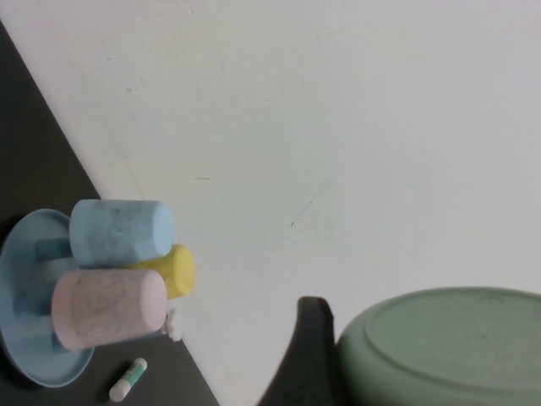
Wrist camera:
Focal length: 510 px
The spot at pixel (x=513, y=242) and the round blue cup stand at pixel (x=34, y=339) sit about 662 mm from each other.
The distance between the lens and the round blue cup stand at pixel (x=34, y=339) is 577 mm.
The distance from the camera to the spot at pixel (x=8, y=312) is 543 mm.
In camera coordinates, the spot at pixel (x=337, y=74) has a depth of 664 mm.
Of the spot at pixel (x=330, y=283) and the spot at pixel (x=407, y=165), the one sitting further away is the spot at pixel (x=330, y=283).
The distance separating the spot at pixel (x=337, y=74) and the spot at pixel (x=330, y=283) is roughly 352 mm.
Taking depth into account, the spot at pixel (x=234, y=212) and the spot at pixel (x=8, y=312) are 348 mm apart.
